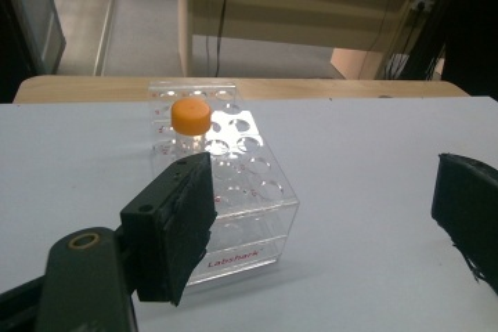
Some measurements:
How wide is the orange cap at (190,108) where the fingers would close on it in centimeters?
1.9
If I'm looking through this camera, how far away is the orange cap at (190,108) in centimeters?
15.9
